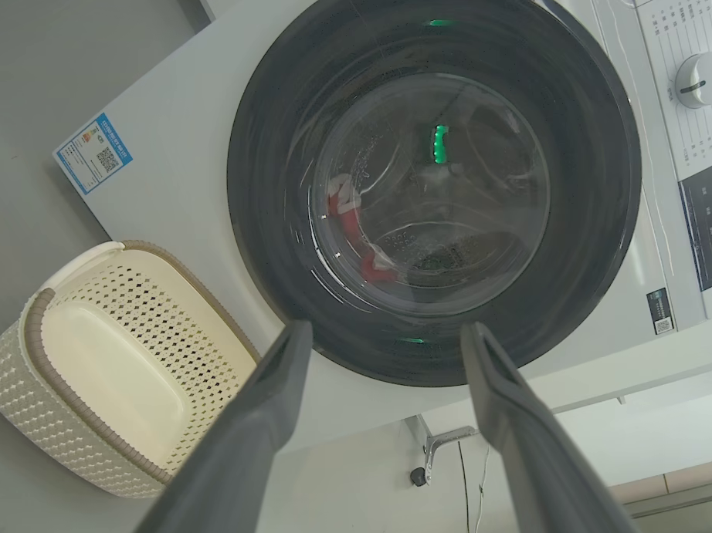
the blue label sticker near (95, 156) breadth (mm): 64
the blue label sticker near (95, 156) to the washing machine near (411, 166) straight line (mm): 409
